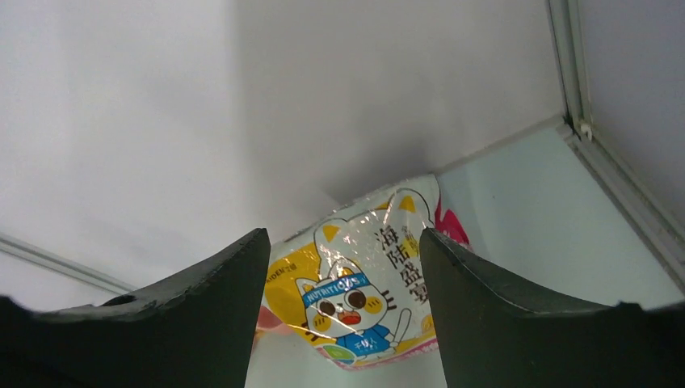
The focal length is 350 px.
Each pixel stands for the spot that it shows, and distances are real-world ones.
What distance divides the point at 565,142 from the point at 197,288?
66.7 centimetres

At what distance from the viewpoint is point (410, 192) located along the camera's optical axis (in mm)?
379

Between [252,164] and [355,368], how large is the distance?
417 mm

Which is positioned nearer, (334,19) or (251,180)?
(334,19)

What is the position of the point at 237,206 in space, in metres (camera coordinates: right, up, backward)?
(-0.240, -0.024, -0.772)

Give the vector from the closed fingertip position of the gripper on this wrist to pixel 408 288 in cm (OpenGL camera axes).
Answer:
(7.4, -9.1, -25.6)

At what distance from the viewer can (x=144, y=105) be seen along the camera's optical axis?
58.3 centimetres

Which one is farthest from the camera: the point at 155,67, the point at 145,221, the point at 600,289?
the point at 145,221

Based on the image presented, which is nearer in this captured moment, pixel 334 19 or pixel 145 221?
pixel 334 19

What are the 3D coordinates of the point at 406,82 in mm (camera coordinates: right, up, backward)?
(103, 189, -581)

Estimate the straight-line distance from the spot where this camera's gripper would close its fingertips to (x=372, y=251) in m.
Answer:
0.251

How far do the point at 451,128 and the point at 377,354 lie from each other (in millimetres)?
424

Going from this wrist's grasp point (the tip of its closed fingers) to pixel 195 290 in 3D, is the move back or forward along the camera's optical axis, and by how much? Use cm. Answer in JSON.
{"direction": "back", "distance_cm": 6.9}

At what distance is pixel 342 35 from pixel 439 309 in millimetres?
489

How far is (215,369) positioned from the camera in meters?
0.087

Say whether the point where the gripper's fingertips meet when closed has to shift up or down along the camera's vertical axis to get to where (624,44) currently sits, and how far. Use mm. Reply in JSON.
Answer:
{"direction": "up", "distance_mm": 191}

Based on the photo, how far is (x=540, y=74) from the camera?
0.585m

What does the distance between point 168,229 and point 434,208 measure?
2.219ft

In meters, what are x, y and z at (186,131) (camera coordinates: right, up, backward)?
(-0.287, 0.116, -0.625)

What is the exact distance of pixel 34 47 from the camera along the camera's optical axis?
1.661ft

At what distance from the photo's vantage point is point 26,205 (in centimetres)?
74.5

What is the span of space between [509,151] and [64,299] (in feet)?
3.655

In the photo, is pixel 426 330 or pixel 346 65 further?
pixel 346 65

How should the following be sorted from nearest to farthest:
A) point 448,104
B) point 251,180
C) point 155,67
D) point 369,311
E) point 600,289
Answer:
point 369,311, point 600,289, point 155,67, point 448,104, point 251,180

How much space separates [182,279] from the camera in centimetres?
9.0

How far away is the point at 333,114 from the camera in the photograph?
61.6 cm

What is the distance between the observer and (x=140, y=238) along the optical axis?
0.843 metres
